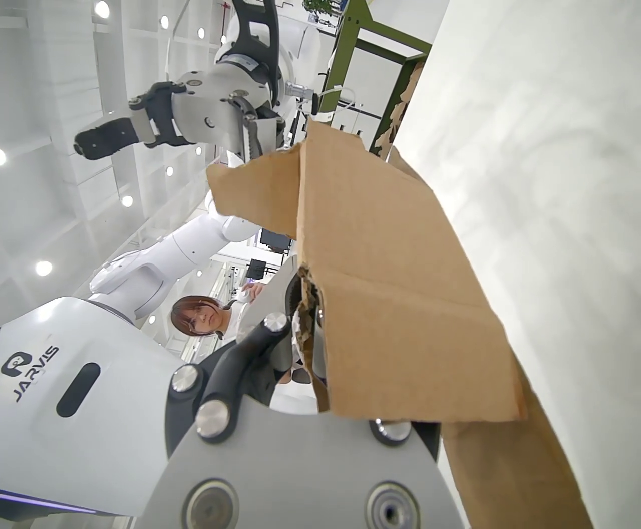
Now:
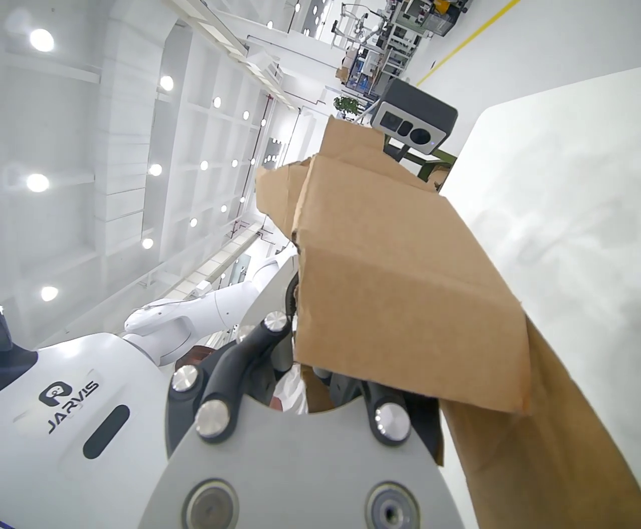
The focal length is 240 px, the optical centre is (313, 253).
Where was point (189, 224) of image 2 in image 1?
[165, 174]
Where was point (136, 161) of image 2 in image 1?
[90, 111]
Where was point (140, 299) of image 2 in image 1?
hidden
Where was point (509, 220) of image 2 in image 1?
[493, 106]
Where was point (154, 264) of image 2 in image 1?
[140, 222]
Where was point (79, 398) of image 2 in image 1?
[40, 364]
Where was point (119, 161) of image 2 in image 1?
[71, 113]
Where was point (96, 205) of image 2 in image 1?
[61, 168]
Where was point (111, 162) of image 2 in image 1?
[62, 116]
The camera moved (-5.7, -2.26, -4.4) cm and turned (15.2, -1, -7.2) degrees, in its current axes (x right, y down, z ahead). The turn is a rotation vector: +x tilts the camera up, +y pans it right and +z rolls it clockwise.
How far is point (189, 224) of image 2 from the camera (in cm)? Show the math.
In image 1: (165, 174)
Lens distortion: small
With the camera's turn undone = (165, 174) rotated by (-15.2, 1, 7.2) degrees = (185, 224)
Parallax in x = 185 - 189 = -4 px, too small to triangulate
Depth ≈ 520.2 cm
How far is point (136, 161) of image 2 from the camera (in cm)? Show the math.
In image 1: (90, 111)
Lens distortion: too large to triangulate
Depth ≈ 364.6 cm
